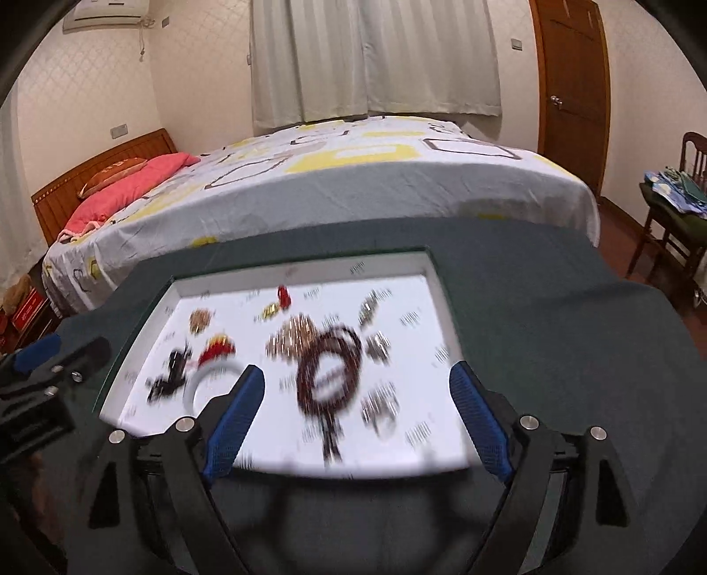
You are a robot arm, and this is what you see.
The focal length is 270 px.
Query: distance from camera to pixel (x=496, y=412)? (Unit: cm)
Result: 7.7 centimeters.
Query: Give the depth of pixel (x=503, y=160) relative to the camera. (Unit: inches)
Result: 16.4 inches.
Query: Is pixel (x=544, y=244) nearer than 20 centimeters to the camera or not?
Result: Nope.
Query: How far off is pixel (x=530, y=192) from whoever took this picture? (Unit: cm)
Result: 39.5 centimeters.
